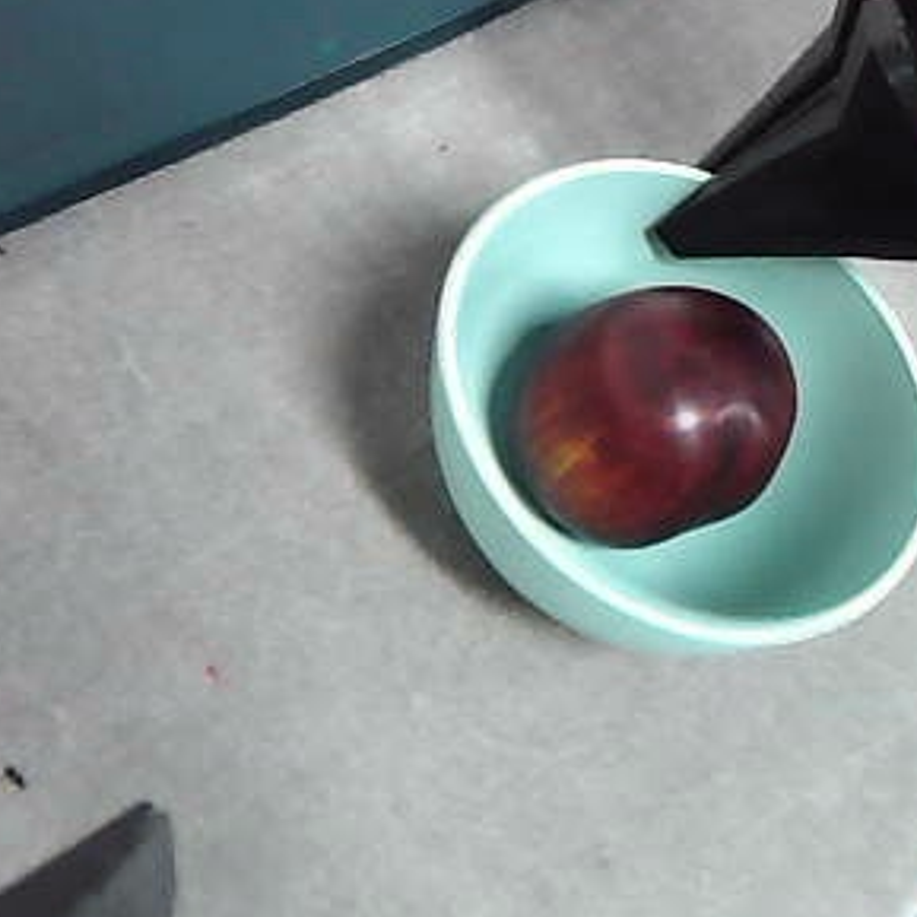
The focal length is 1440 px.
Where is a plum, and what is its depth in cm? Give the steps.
Location: (652, 417)
Edge pixels: (522, 460), (788, 364)
Span in the image = √((788 − 522)² + (460 − 364)²) = 283 px
Real span ≈ 6.5 cm
Depth = focal length × real span / span in the image = 1440 × 6.5 / 283 = 33.1 cm
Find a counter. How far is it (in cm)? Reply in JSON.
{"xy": [242, 775], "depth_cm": 29.7}
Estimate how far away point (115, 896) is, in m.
0.108
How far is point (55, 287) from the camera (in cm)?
32.7
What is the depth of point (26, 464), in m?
0.307
